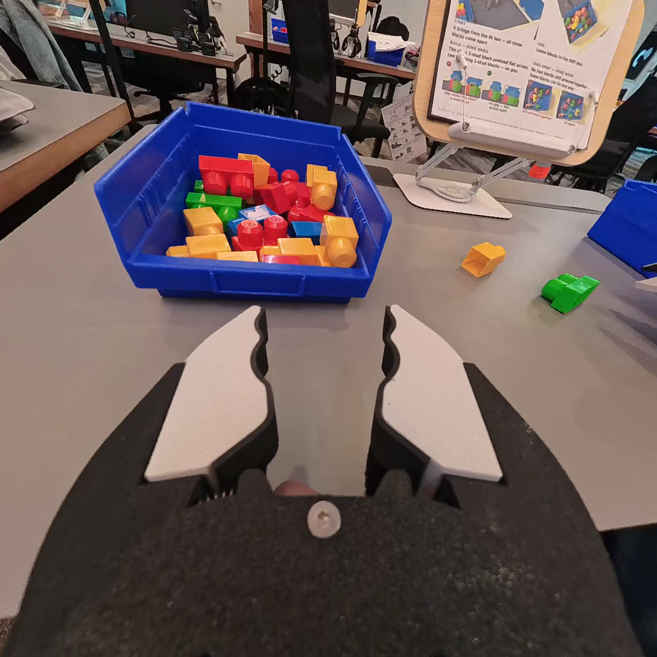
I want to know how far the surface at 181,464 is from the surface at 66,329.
24.2 cm
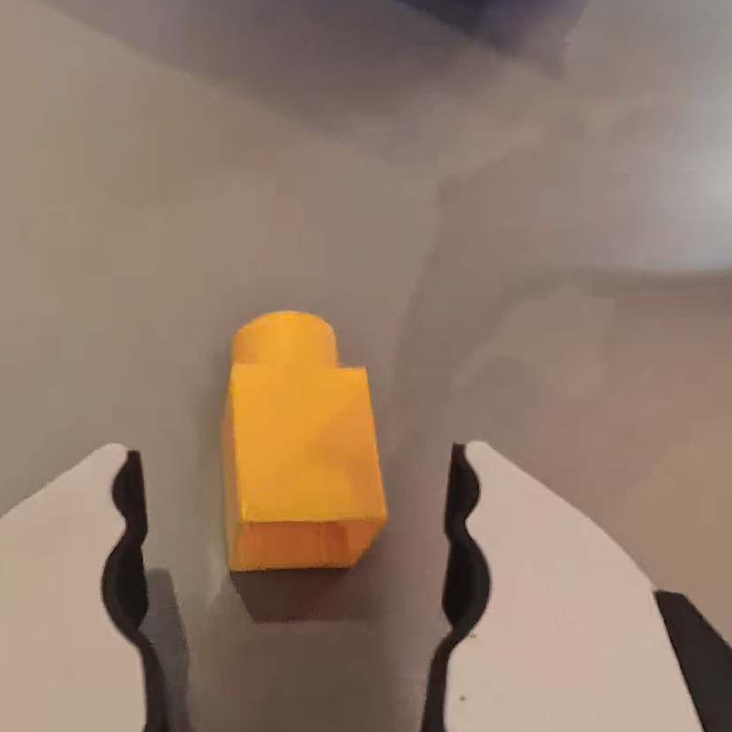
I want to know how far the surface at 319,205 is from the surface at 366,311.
4.2 cm
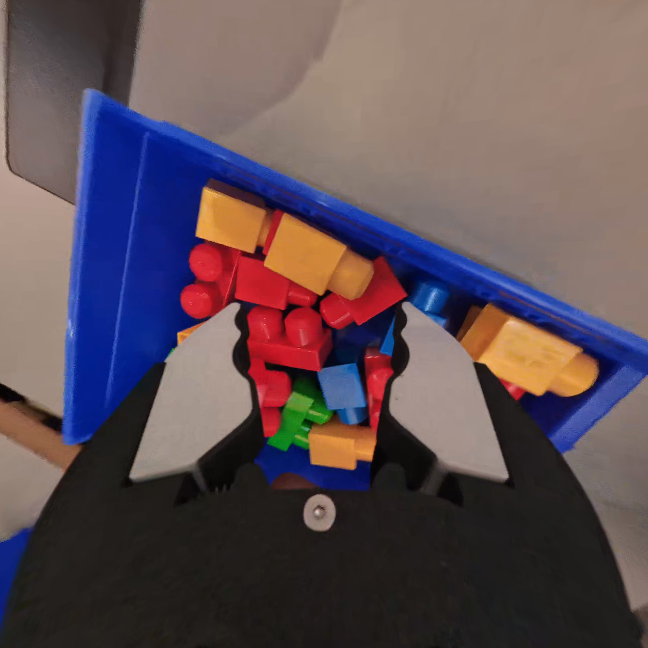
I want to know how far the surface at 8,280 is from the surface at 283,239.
35.4 cm
